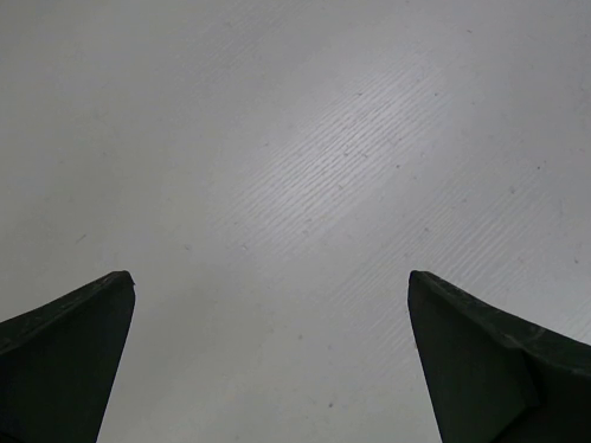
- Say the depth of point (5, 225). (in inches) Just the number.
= 13.6
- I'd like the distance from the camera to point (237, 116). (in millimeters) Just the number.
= 356
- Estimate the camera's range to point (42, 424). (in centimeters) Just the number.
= 9.4
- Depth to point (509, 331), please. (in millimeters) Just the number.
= 92
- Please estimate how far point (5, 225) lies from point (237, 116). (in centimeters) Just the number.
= 19.5
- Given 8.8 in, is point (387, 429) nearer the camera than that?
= Nope.
